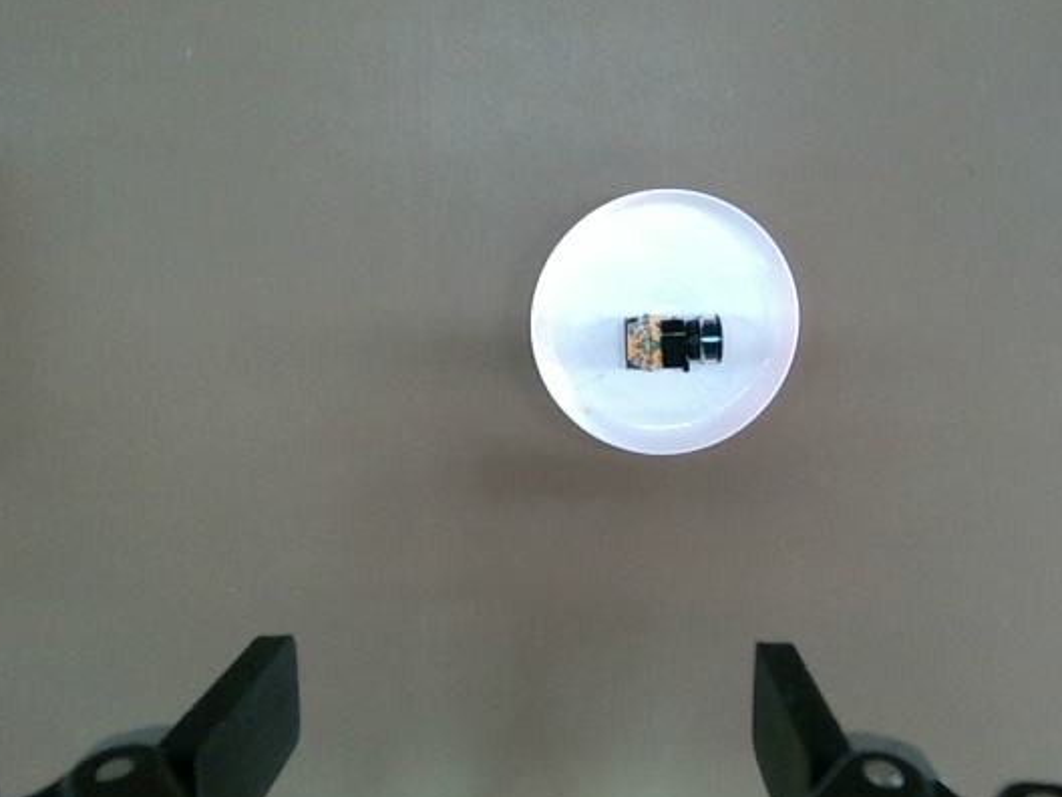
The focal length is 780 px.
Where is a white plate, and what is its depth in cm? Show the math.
Pixel: (656, 252)
Endpoints: (532, 322), (797, 322)
Size in pixels = 797 − 532 = 265 px
Physical size ≈ 18.4 cm
Depth = focal length × physical size / size in pixels = 780 × 18.4 / 265 = 54.2 cm
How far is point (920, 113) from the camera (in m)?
0.525
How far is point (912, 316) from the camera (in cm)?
55.6
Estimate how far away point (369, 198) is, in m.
0.534
